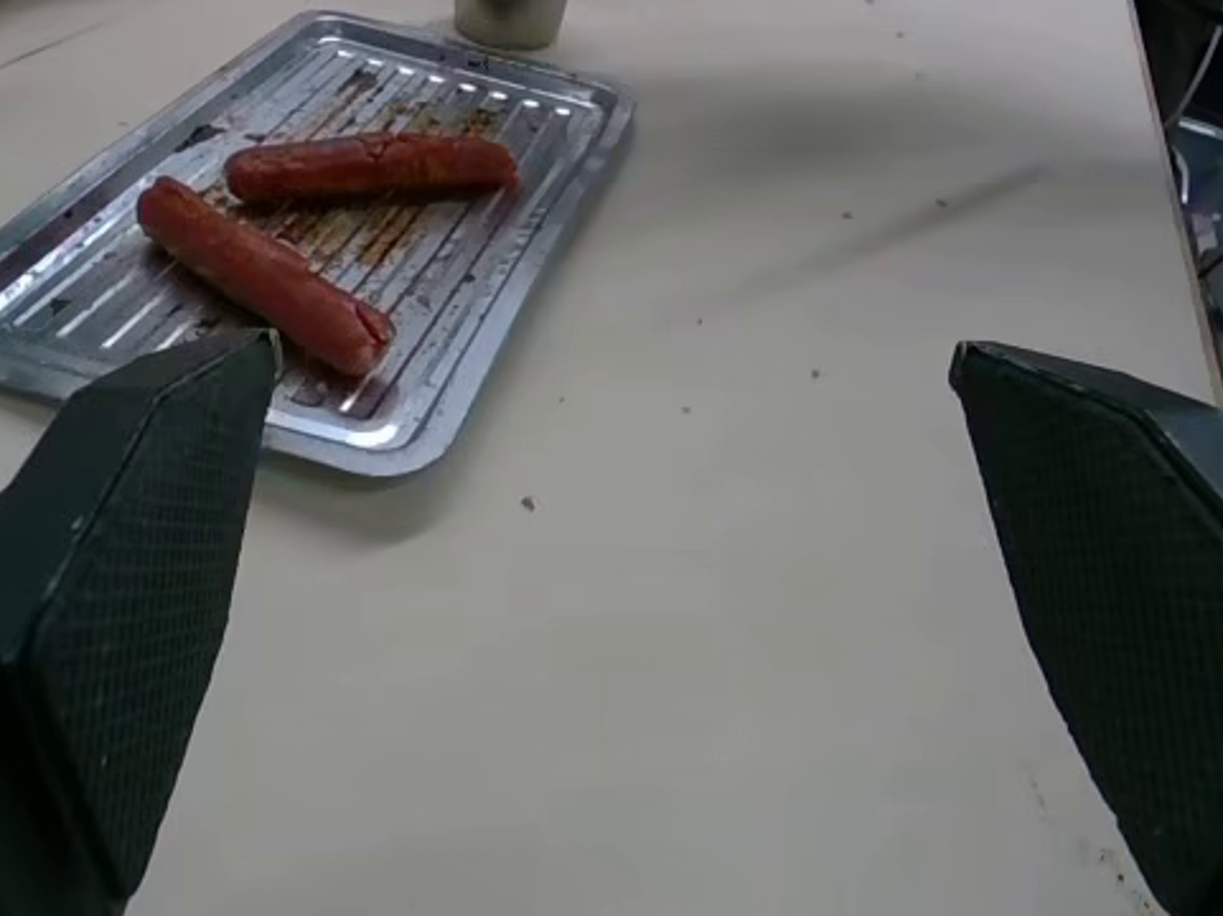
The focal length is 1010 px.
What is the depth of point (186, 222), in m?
0.26
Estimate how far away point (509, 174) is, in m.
0.32
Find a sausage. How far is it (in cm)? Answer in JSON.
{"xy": [247, 265], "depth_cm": 25.0}
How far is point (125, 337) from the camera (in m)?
0.25
